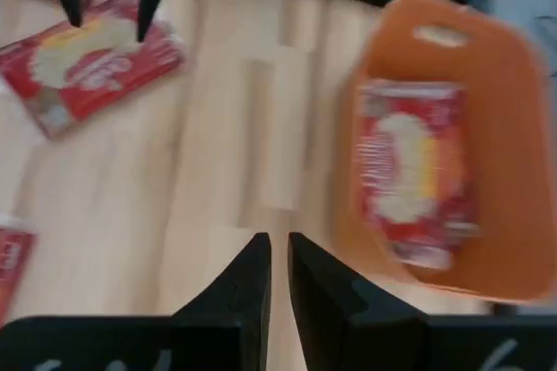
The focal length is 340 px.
Robot self-check: advance 100 mm in gripper direction; still short of the basket at column 521, row 155?
yes
Where's the basket at column 521, row 155 relative to the claw, left or right? Reply in plain English.
Pretty sure it's right.
